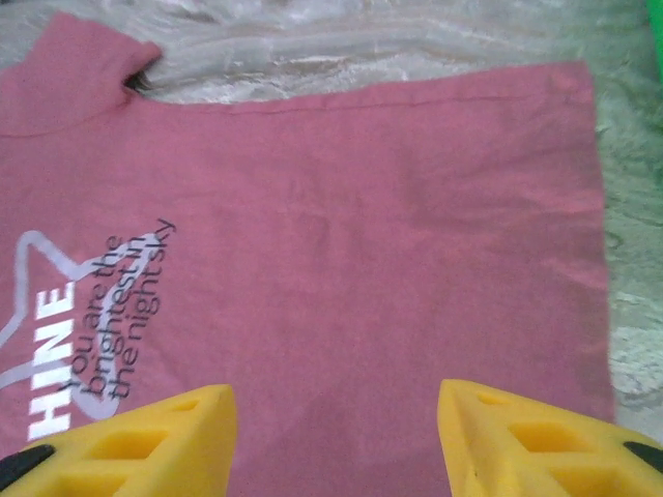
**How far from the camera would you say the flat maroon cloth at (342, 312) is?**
Relative to the camera, the flat maroon cloth at (342, 312) sits at a depth of 0.267 metres.

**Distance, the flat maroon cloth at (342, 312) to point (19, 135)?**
A string stretched from the flat maroon cloth at (342, 312) to point (19, 135) would measure 0.371 metres.

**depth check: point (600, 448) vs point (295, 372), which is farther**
Of point (600, 448) and point (295, 372), the one with the larger depth is point (295, 372).

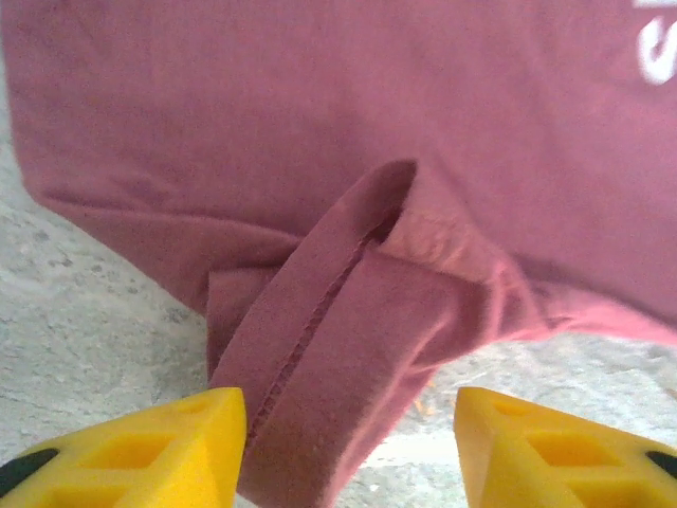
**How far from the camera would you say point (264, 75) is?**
Relative to the camera, point (264, 75) sits at a depth of 0.137 metres.

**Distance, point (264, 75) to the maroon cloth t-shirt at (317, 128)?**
A string stretched from point (264, 75) to the maroon cloth t-shirt at (317, 128) would measure 0.024 metres.

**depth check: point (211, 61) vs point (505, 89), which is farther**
Of point (211, 61) and point (505, 89), the one with the larger depth is point (505, 89).

